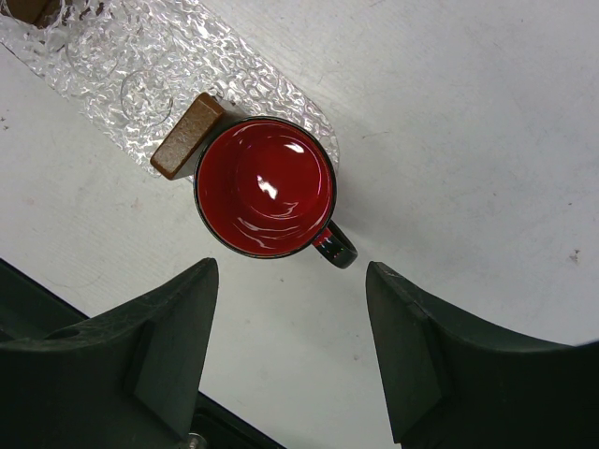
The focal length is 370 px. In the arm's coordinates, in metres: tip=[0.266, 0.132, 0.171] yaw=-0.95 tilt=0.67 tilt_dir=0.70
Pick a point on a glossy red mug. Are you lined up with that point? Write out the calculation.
Glossy red mug: pixel (265, 184)
Going straight down, the gripper lands at: (305, 207)
Offset right in the image ≈ -0.034 m
Offset up in the image ≈ 0.018 m
Image right, in the arm's axes = (cos(yaw), sin(yaw)) = (cos(-0.95), sin(-0.95)) = (0.582, -0.813)
Image up, in the arm's axes = (-sin(yaw), cos(yaw)) = (0.813, 0.582)
Move = offset right × image right + offset up × image up = -0.034 × (0.582, -0.813) + 0.018 × (0.813, 0.582) = (-0.005, 0.038) m
Target = tip + move = (0.266, 0.132) + (-0.005, 0.038) = (0.261, 0.170) m
Length of the move = √((-0.005)² + 0.038²) = 0.038 m
Lined up (within 0.02 m)? 0.038 ≥ 0.02, so no
